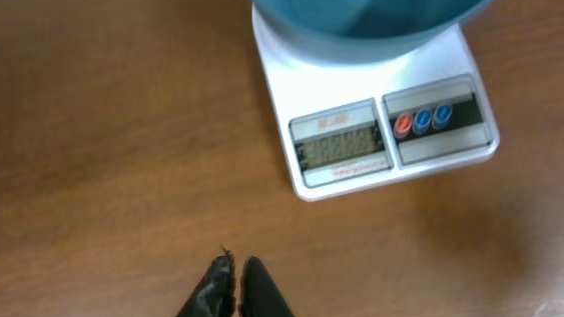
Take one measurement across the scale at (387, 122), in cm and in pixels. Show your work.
Physical size ≈ 15.6 cm
Edge pixels: (274, 107), (473, 60)
Apparent size = √((473 - 274)² + (107 - 60)²) = 204 px
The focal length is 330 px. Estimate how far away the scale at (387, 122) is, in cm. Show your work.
Depth = focal length · physical size / apparent size = 330 · 15.6 / 204 = 25.2 cm
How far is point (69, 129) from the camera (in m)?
0.31
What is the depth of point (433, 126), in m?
0.24
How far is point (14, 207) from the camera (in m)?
0.30
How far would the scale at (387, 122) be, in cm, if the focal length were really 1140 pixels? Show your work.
Depth = focal length · physical size / apparent size = 1140 · 15.6 / 204 = 87.2 cm
